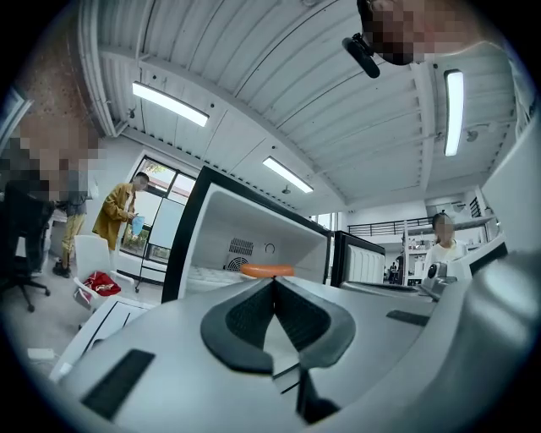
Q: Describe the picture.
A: A fisheye view from behind a dark two-jawed gripper shows an orange object at its tips in front of an open white box-like appliance, with several people around a room with a white ribbed ceiling.
Q: Please tell me the depth of pixel <339, 122> as seen from the camera. A rough figure will do.
A: 1.5 m
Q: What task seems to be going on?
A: The gripper seems to be moving an orange object into or out of an open white appliance.
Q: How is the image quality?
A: Bright, with fisheye distortion and dark corners
